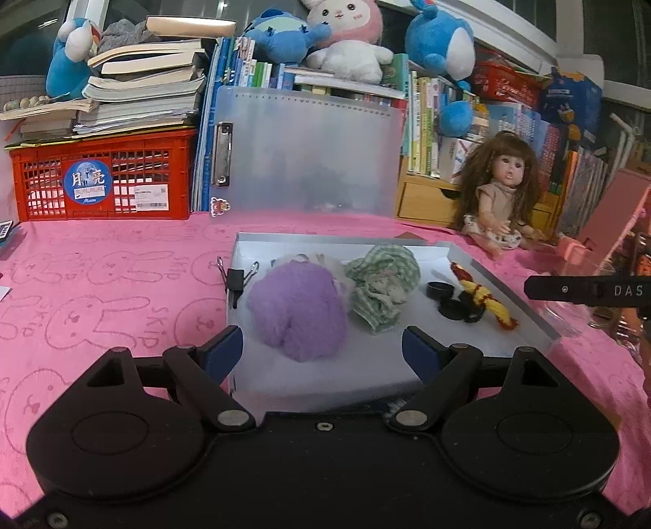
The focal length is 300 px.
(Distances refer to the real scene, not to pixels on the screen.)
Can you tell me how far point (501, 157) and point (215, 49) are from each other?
54.3 cm

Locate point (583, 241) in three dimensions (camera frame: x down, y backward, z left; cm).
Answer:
(-2.6, -37.9, -44.6)

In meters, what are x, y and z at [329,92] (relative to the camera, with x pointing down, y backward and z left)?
(-0.289, -0.483, -0.009)

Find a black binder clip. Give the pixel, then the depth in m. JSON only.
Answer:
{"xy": [236, 279], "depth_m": 0.254}

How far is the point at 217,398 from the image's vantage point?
6.6cm

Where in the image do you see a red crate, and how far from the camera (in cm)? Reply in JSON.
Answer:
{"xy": [106, 177], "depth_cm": 39.3}

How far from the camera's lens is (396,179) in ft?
1.731

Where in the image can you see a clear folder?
[309,151]

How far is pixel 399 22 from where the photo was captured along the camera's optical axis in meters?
0.565

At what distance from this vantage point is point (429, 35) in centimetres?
47.6

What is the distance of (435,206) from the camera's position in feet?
1.900

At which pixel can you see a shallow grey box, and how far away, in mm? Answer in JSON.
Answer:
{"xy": [505, 291], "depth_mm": 312}

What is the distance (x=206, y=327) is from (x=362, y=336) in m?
0.136

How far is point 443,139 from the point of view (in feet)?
1.921

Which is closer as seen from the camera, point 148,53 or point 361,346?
point 361,346

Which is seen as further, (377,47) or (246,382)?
(377,47)

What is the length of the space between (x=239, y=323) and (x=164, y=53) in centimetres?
40.2

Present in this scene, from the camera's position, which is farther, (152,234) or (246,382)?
(152,234)

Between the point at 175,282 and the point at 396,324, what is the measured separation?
229mm

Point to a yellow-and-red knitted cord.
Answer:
(486, 301)

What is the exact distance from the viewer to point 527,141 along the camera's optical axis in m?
0.602

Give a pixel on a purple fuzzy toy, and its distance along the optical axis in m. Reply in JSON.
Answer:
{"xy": [299, 311], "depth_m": 0.213}

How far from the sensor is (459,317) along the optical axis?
29.4 cm
